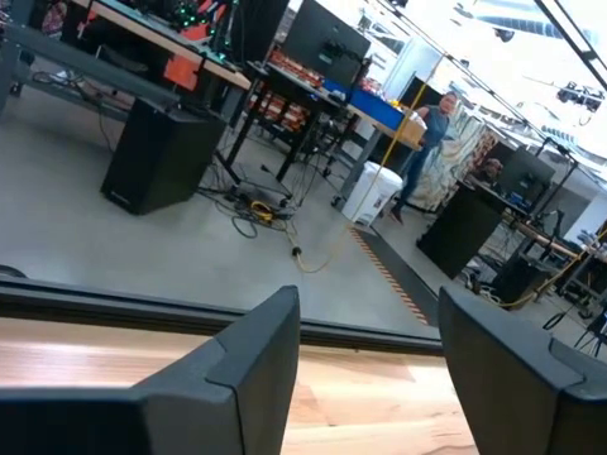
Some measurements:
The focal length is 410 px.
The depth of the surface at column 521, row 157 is 4.22 m.
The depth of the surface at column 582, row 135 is 4.70 m.
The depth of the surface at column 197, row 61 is 2.40 m.
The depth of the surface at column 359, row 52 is 3.12 m.
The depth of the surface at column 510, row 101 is 5.08 m.
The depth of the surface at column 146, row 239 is 2.08 m.
